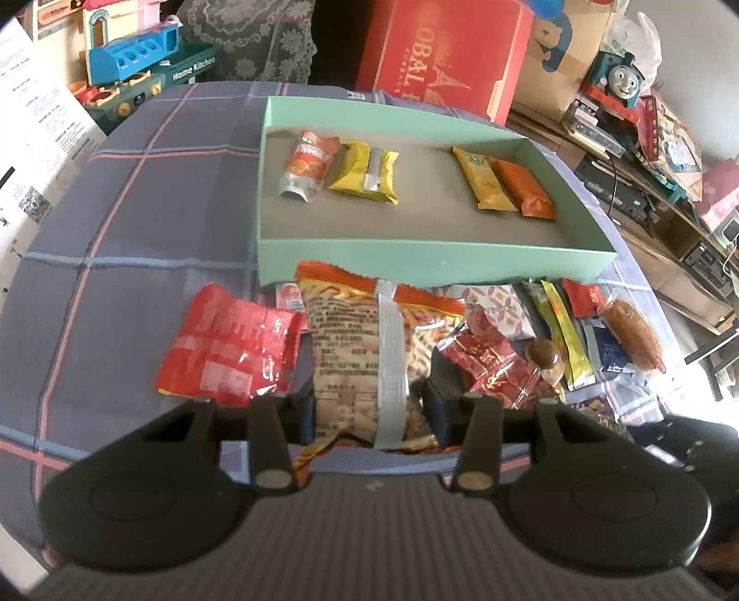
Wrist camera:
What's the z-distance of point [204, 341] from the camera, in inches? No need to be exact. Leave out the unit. 8
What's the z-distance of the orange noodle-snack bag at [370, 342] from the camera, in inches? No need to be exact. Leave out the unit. 5
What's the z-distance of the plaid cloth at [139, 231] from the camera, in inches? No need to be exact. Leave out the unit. 10
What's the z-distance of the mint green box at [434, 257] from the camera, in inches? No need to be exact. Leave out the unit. 10
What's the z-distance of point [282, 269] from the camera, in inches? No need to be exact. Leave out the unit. 9
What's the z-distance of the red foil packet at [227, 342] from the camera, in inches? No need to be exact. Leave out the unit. 8
